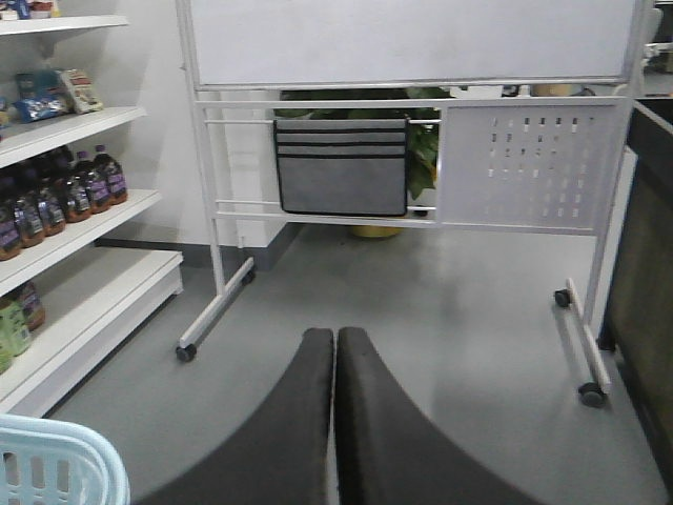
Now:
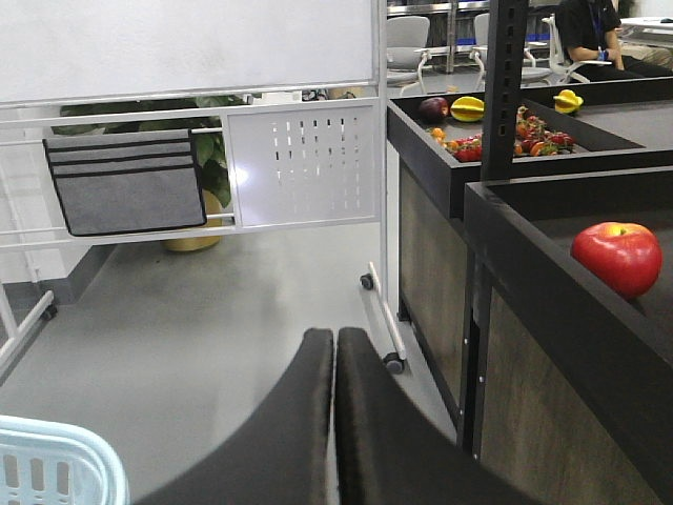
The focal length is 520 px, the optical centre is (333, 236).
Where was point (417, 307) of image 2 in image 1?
[632, 339]
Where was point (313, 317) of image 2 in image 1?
[497, 325]
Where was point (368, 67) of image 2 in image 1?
[619, 62]
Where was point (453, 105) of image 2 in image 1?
out of view
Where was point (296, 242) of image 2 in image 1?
[480, 244]
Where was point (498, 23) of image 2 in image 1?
out of view
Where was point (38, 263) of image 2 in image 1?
[244, 231]
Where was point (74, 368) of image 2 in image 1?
[267, 332]
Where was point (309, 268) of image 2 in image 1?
[495, 274]
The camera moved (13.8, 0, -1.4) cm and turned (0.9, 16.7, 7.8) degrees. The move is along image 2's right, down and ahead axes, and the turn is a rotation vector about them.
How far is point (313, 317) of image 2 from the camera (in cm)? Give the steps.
Same point in image 1: (497, 325)
Lens distortion: small
Without the rotation = (497, 325) rotated by (-0.9, -16.7, -7.8) degrees = (351, 317)
Shift in x = 351 - 313 = 38 px
Pixels from centre = 351 - 333 = 18 px
Depth = (focal length * move right - pixels from centre * move ahead) / shift = (520 * 13.8 - 18 * (-1.4)) / 38 = (7176 - (-25.2)) / 38 = 7201.2 / 38 = 189.5 cm
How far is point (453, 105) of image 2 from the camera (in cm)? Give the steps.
Same point in image 1: out of view, so can't triangulate
Estimated depth ≈ 153.1 cm
